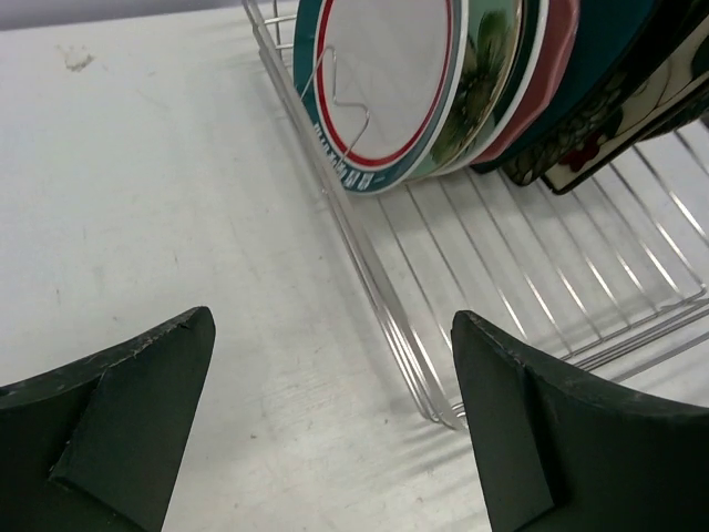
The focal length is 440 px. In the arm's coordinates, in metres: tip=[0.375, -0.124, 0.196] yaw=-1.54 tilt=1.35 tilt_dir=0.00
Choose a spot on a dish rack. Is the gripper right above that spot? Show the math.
Dish rack: pixel (587, 272)
Going straight down, the gripper lands at: (303, 407)
Error right in the picture ≈ 0.248 m
Error up in the picture ≈ 0.122 m
Picture right, in the arm's axes = (cos(yaw), sin(yaw)) = (cos(-1.54), sin(-1.54)) = (0.031, -1.000)
Picture up, in the arm's axes = (-sin(yaw), cos(yaw)) = (1.000, 0.031)
Move = error right × picture right + error up × picture up = 0.248 × (0.031, -1.000) + 0.122 × (1.000, 0.031) = (0.130, -0.244) m
New position = tip + move = (0.375, -0.124) + (0.130, -0.244) = (0.505, -0.368) m
Distance to move = √(0.130² + (-0.244)²) = 0.276 m
Lined up (within 0.02 m)? 0.276 ≥ 0.02, so no
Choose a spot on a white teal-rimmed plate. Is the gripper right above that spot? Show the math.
White teal-rimmed plate: pixel (397, 49)
Going straight down, the gripper lands at: (303, 407)
Error right in the picture ≈ 0.045 m
Error up in the picture ≈ 0.213 m
Picture right, in the arm's axes = (cos(yaw), sin(yaw)) = (cos(-1.54), sin(-1.54)) = (0.031, -1.000)
Picture up, in the arm's axes = (-sin(yaw), cos(yaw)) = (1.000, 0.031)
Move = error right × picture right + error up × picture up = 0.045 × (0.031, -1.000) + 0.213 × (1.000, 0.031) = (0.214, -0.038) m
New position = tip + move = (0.375, -0.124) + (0.214, -0.038) = (0.589, -0.162) m
Distance to move = √(0.214² + (-0.038)²) = 0.217 m
Lined up (within 0.02 m)? 0.217 ≥ 0.02, so no
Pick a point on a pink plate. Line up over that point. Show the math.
Pink plate: pixel (562, 24)
Going straight down, the gripper lands at: (303, 407)
Error right in the picture ≈ 0.137 m
Error up in the picture ≈ 0.199 m
Picture right, in the arm's axes = (cos(yaw), sin(yaw)) = (cos(-1.54), sin(-1.54)) = (0.031, -1.000)
Picture up, in the arm's axes = (-sin(yaw), cos(yaw)) = (1.000, 0.031)
Move = error right × picture right + error up × picture up = 0.137 × (0.031, -1.000) + 0.199 × (1.000, 0.031) = (0.203, -0.131) m
New position = tip + move = (0.375, -0.124) + (0.203, -0.131) = (0.578, -0.255) m
Distance to move = √(0.203² + (-0.131)²) = 0.242 m
Already lined up (within 0.02 m)? 0.242 ≥ 0.02, so no
